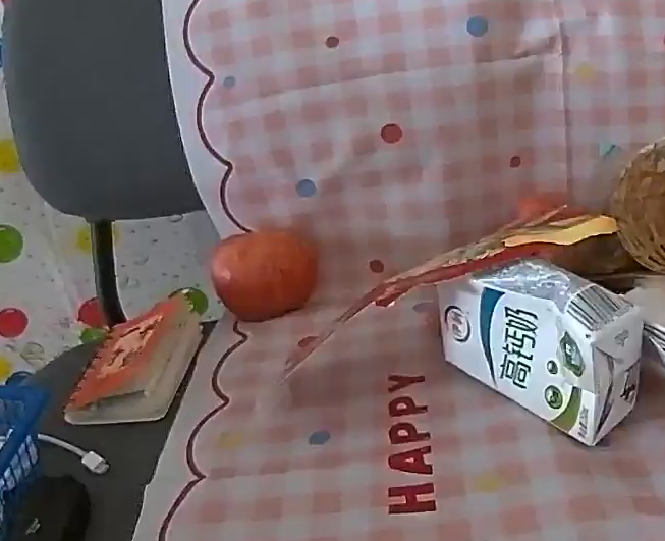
> Out of the spot at pixel x=260, y=443 and the spot at pixel x=496, y=68, which one is the farther away?
spot at pixel x=496, y=68
> camera to the spot at pixel x=625, y=210 distance pls
Report lengths in inches. Leave out the unit.
15.4
> Is the spot at pixel x=456, y=167 less than 43 in away from where the picture was taken?
Yes.
> Measure the spot at pixel x=456, y=167 to the spot at pixel x=297, y=520, straight line. Report lengths in inches. Leave out the unit.
11.0
> Work out how far the spot at pixel x=297, y=520 is from the camera's viewpoint. Report lengths in inches. Leave out the unit.
11.3
